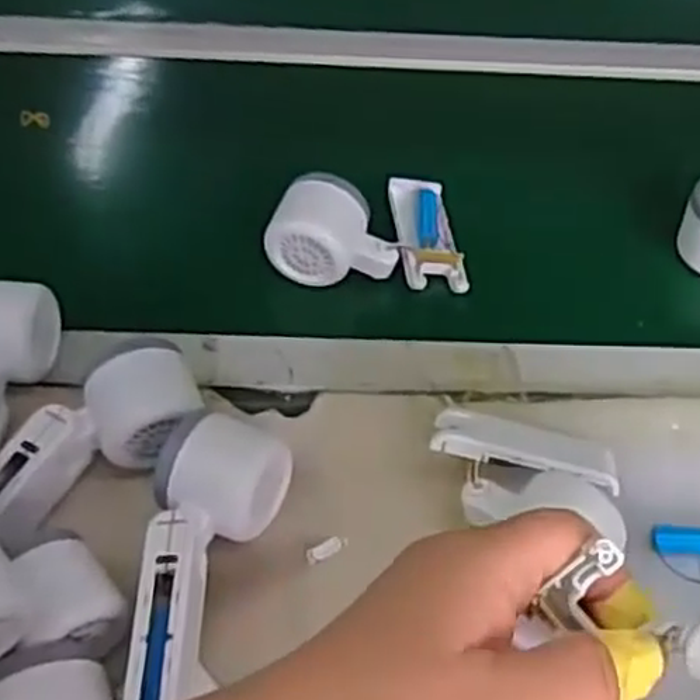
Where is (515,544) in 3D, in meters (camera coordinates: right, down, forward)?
(0.045, 0.053, 0.251)

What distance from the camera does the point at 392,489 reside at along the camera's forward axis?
0.524 meters

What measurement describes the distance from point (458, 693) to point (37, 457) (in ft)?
1.068

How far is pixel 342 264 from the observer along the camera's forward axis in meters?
0.596

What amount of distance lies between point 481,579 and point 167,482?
0.271 metres

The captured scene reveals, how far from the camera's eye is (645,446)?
52.4cm

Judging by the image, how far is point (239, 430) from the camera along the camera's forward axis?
0.475 metres

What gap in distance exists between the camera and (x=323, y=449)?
0.541 metres

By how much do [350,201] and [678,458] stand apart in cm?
26.1

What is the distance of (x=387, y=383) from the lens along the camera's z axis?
564 millimetres

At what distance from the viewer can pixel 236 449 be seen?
47.1 centimetres

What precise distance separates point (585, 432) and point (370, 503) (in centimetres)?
13.1

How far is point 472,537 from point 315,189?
0.385 metres

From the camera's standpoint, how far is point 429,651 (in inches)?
9.11

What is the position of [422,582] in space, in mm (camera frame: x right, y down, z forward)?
(19, 61, 245)

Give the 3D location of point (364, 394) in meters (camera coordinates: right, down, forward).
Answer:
(0.010, 0.026, 0.561)

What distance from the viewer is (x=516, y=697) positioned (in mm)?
229
